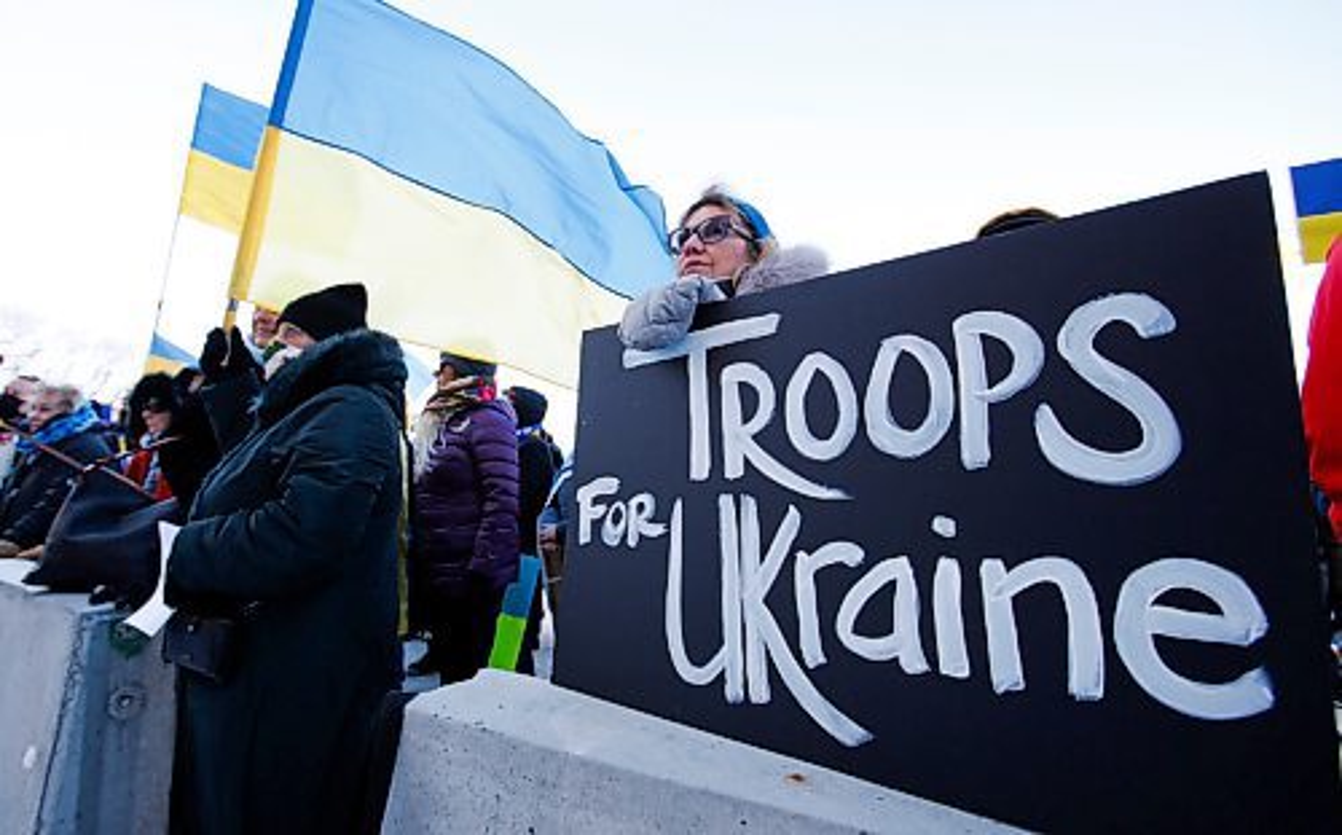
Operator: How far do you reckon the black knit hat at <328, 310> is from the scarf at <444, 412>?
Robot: 0.98 meters.
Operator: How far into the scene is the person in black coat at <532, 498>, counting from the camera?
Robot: 4.09 meters.
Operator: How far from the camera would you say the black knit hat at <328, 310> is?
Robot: 2.12 meters.
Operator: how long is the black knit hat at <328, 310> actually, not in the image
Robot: 0.22 meters.
